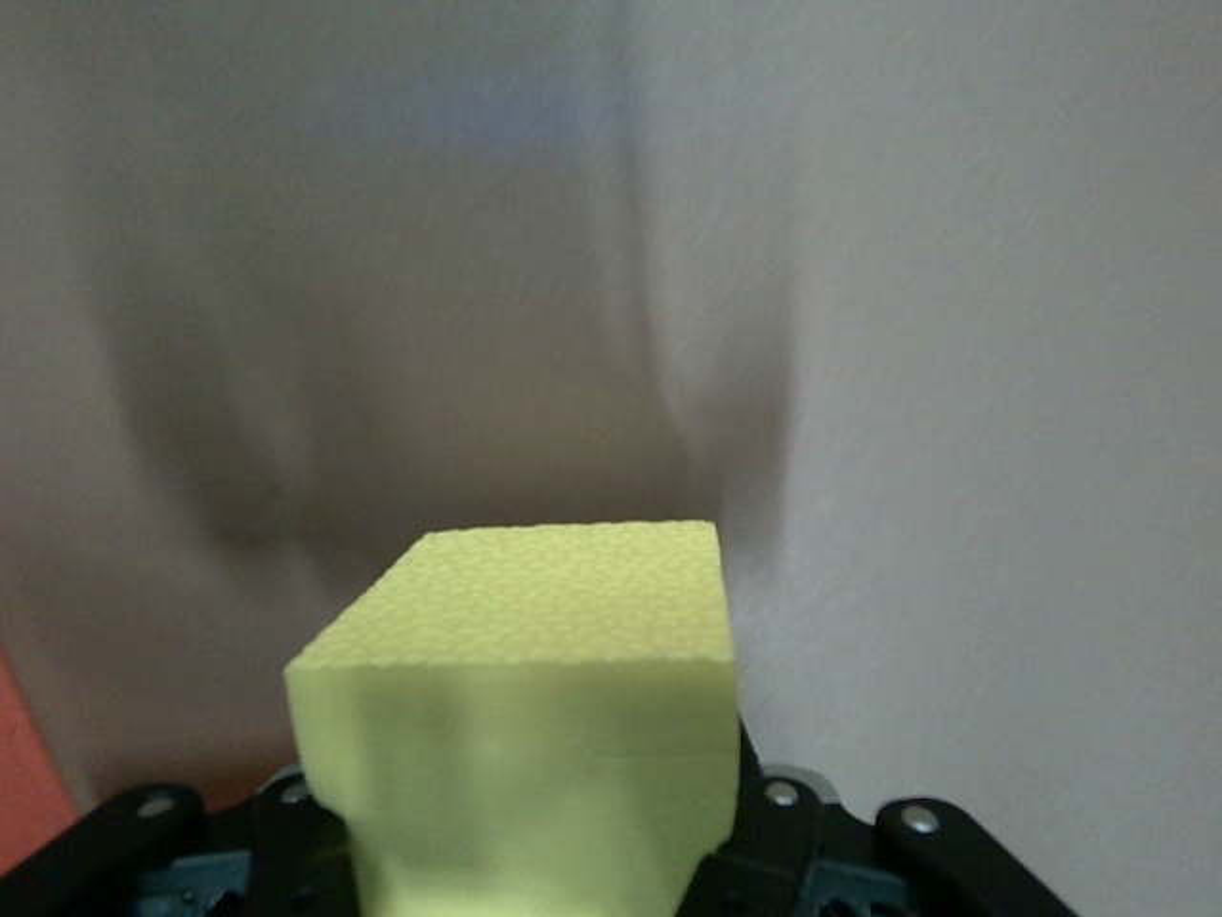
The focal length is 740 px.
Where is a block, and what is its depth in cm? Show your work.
Location: (516, 715)
Edge pixels: (294, 729), (736, 717)
Apparent span = sqrt((736 - 294)^2 + (729 - 717)^2) = 442 px
True span: about 5.8 cm
Distance = focal length * true span / apparent span = 740 * 5.8 / 442 = 9.7 cm
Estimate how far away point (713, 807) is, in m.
0.10
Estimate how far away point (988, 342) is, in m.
0.15
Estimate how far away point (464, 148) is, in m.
0.14
